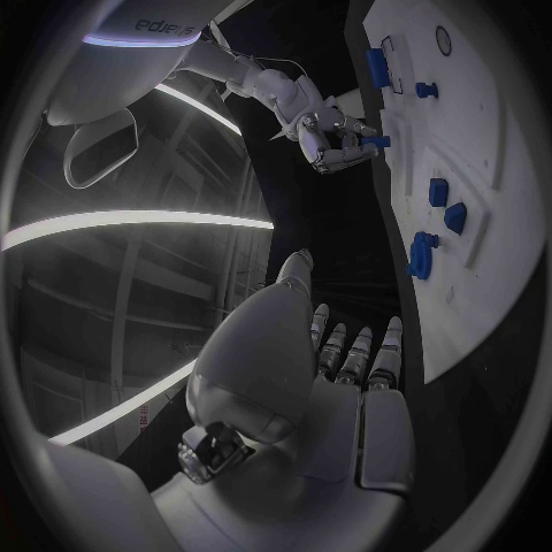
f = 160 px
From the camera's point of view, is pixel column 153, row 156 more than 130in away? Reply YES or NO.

NO

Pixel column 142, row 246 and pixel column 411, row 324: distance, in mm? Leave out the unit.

2382

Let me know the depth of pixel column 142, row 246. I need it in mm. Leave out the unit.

1525

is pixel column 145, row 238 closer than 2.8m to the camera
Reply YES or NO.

YES

